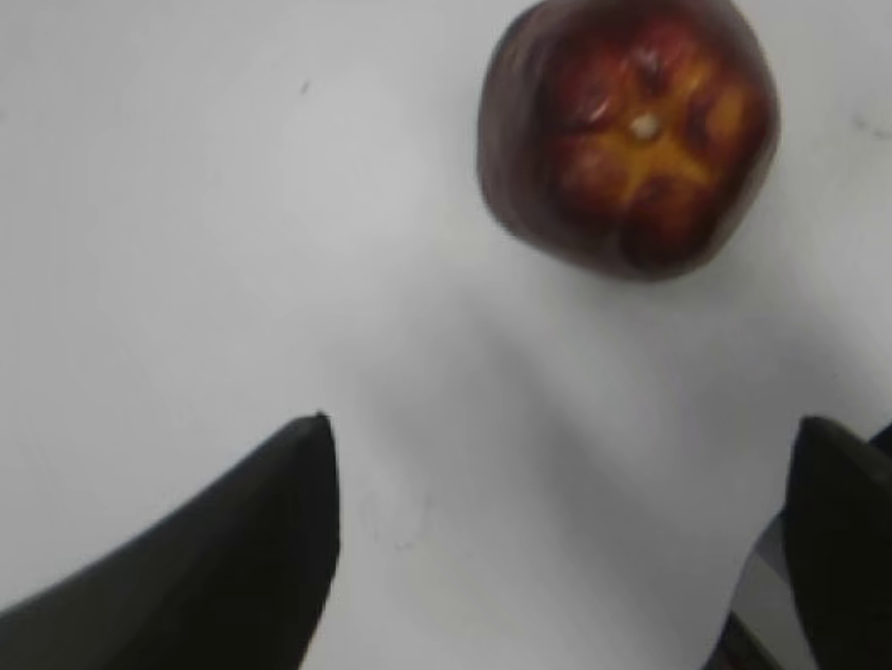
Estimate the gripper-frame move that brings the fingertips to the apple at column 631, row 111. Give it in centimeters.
right 1.3 cm, up 4.4 cm and forward 5.8 cm

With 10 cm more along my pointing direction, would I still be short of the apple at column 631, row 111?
no

